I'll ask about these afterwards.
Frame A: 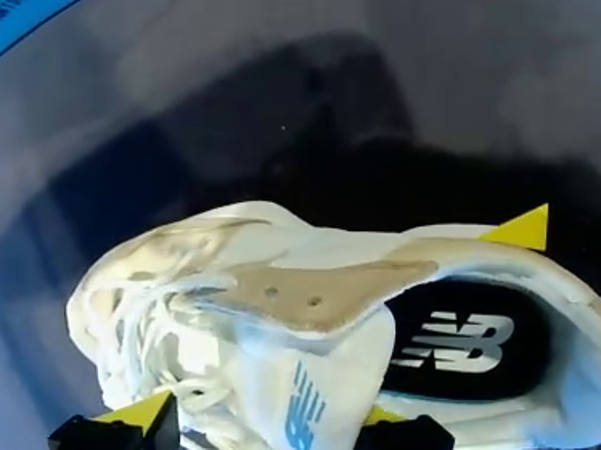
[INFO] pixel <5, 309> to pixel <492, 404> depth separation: 15.0 cm
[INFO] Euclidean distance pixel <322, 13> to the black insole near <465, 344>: 20.3 cm
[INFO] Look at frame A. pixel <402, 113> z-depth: 18.2 cm
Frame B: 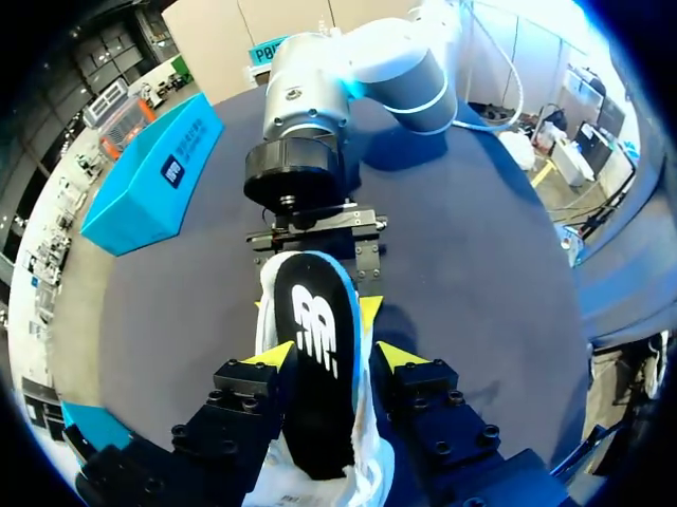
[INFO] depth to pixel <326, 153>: 13.7 cm
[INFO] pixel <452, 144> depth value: 32.1 cm
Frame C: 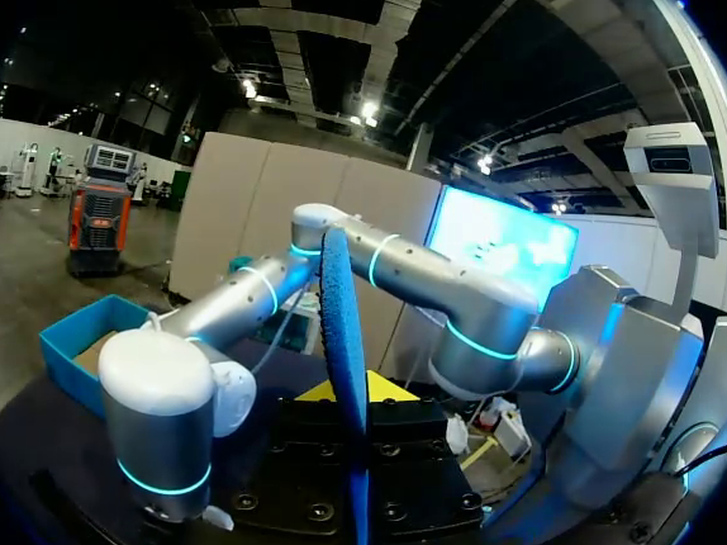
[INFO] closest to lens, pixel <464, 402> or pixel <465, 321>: pixel <465, 321>
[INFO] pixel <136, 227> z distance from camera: 423.8 cm
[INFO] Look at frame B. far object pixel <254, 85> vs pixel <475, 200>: pixel <254, 85>
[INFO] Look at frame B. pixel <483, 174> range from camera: 28.3 cm
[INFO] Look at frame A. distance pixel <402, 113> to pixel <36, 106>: 31.6 cm
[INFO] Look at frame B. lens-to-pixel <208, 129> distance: 42.6 cm
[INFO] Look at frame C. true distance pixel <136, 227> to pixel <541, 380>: 665.8 cm
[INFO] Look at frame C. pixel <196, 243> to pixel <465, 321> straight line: 270.8 cm
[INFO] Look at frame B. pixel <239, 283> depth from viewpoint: 27.3 cm
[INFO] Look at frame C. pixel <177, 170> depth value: 582.2 cm
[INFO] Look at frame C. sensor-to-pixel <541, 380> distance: 36.7 cm
